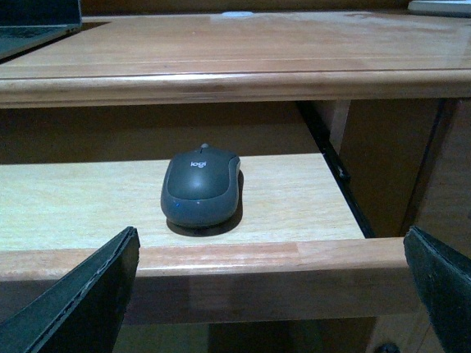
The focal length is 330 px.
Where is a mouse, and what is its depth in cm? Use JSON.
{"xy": [202, 188], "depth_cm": 22.6}
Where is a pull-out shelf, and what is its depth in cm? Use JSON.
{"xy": [62, 204], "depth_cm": 26.2}
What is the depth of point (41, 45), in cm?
41.1
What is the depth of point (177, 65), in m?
0.31
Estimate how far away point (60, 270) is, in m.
0.18
